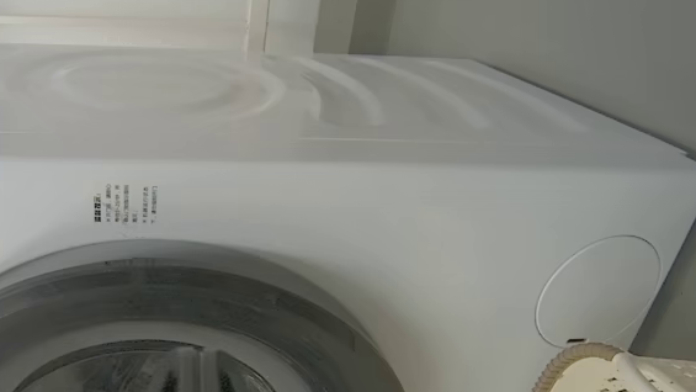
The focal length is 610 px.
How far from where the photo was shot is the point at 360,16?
1.030 metres

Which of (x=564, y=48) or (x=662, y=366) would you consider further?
(x=564, y=48)

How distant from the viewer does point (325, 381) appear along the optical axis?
446mm

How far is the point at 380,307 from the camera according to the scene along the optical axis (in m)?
0.485

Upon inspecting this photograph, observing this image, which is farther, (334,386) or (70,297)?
(334,386)

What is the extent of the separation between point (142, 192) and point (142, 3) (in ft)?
2.553

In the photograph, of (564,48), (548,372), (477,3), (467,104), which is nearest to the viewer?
(548,372)

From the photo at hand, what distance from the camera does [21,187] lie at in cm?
36.4

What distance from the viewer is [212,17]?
1.102 meters

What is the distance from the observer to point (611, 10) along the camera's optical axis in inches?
25.40

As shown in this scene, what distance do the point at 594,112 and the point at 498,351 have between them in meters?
0.236

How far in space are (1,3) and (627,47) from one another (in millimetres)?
928

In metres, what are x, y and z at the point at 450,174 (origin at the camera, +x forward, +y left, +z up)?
(0.451, -0.067, 0.013)

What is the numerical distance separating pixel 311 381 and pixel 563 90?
413 millimetres

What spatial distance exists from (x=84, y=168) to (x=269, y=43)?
0.813 meters

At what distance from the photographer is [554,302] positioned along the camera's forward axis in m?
0.528

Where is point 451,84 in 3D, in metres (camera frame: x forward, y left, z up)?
(0.659, -0.096, 0.107)

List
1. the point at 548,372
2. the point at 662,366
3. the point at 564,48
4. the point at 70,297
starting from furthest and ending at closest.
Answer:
1. the point at 564,48
2. the point at 548,372
3. the point at 662,366
4. the point at 70,297

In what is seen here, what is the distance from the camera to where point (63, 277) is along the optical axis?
363mm

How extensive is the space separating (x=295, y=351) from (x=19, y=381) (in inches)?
8.43

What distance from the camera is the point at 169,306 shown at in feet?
1.258

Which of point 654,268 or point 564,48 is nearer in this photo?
point 654,268

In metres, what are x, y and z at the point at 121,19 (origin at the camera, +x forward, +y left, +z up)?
(1.051, 0.396, 0.319)
